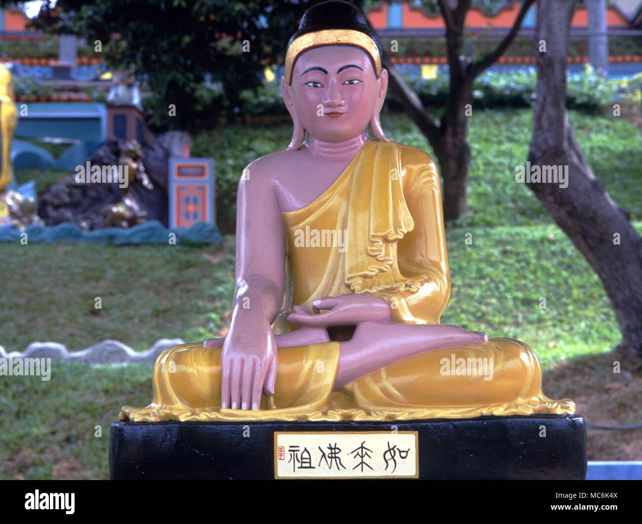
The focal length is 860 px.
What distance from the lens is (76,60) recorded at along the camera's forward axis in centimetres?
1545

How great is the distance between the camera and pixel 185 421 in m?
3.06

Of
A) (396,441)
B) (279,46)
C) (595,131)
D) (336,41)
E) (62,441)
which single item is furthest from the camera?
(595,131)

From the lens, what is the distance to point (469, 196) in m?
11.4

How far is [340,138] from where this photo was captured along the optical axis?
3701mm

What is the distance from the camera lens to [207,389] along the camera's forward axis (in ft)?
10.3

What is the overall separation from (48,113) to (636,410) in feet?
33.9

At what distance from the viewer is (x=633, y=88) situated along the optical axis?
48.3 feet

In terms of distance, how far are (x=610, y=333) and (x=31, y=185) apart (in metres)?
7.85

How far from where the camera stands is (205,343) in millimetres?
3281

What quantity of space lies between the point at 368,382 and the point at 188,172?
784 centimetres

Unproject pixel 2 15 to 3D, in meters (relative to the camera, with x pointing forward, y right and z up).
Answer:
(16.48, -6.12, 4.74)

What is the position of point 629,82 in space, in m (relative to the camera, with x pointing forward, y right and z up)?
(14.70, 5.28, 3.08)

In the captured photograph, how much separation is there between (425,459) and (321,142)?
57.9 inches

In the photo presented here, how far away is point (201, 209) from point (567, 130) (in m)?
5.55

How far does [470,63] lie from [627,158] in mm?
4549

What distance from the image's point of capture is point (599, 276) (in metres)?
6.18

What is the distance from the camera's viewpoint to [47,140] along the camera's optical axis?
42.9 ft

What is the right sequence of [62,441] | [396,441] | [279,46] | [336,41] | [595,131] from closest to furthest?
[396,441]
[336,41]
[62,441]
[279,46]
[595,131]

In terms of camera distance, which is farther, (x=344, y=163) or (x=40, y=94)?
(x=40, y=94)

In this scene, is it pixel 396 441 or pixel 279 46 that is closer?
pixel 396 441

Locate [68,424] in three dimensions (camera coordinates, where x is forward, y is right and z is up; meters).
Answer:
(5.88, -1.73, -1.11)

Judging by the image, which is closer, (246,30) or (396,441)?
(396,441)
